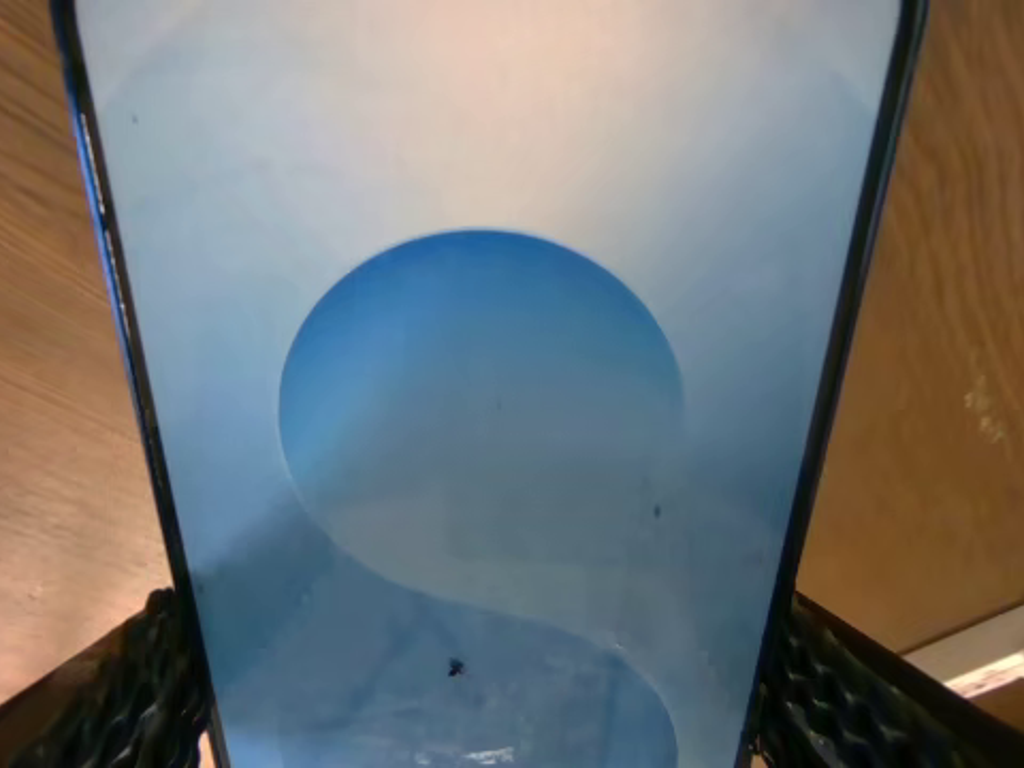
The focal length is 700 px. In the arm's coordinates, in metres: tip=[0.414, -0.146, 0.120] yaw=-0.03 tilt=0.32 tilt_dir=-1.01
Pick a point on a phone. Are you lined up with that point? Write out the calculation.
Phone: at (483, 216)
Where the gripper would land: (480, 630)
Offset right in the image ≈ 0.002 m
Offset up in the image ≈ 0.055 m
Image right, in the arm's axes = (cos(yaw), sin(yaw)) = (cos(-0.03), sin(-0.03)) = (1.000, -0.030)
Image up, in the arm's axes = (-sin(yaw), cos(yaw)) = (0.030, 1.000)
Move = offset right * image right + offset up * image up = 0.002 * (1.000, -0.030) + 0.055 * (0.030, 1.000) = (0.004, 0.055) m
Target = tip + move = (0.414, -0.146) + (0.004, 0.055) = (0.418, -0.091) m
Distance to move = sqrt(0.004^2 + 0.055^2) = 0.055 m
Lined up (within 0.02 m)? 0.055 >= 0.02, so no
